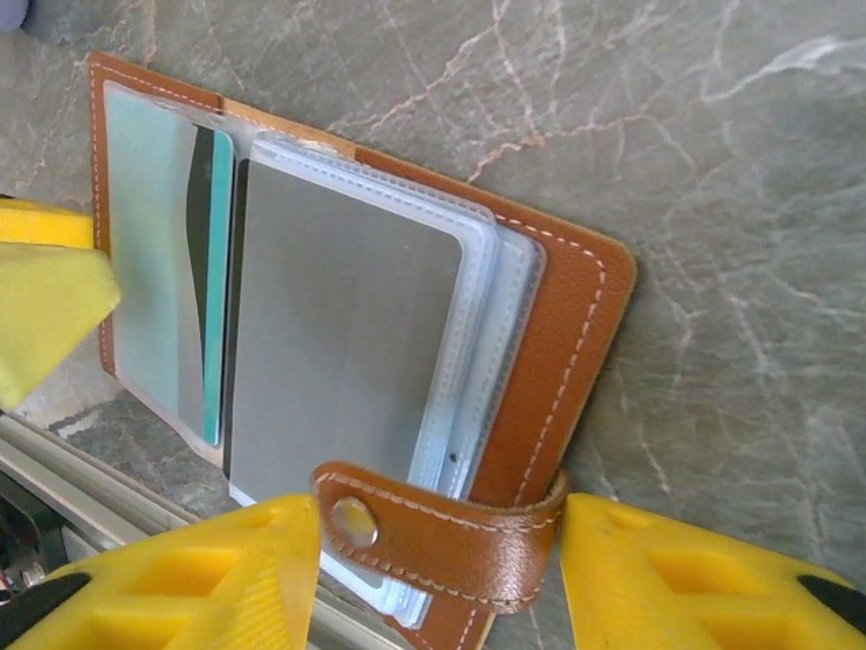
If the grey credit card seen at (345,351) and the teal credit card seen at (215,312) were packed in a box in reverse order from how the photo shows them, which side would the teal credit card seen at (215,312) be on, right or left? Return JSON. -> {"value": "right"}
In a sideways sweep starting at the far right edge of the camera view, does the gripper line up with the teal credit card seen at (215,312) before or after its current spot? Return JSON. -> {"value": "after"}
